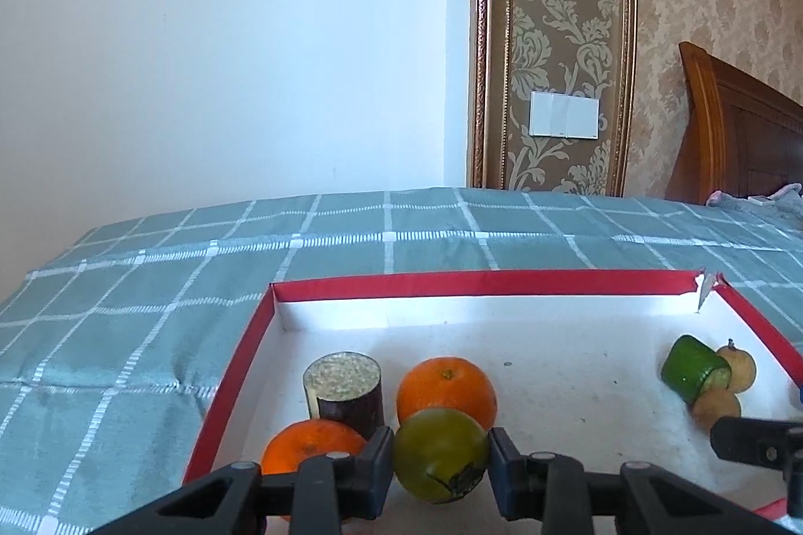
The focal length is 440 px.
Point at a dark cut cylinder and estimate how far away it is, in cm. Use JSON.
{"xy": [342, 386], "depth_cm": 17.5}
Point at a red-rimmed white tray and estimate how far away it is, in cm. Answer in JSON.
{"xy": [572, 347], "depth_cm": 25.8}
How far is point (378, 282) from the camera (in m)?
0.264
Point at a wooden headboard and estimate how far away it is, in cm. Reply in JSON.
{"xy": [750, 142], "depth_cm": 94.8}
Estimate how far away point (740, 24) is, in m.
0.856
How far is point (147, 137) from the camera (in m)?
0.572
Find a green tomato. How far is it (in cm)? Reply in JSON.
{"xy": [439, 446], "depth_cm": 12.6}
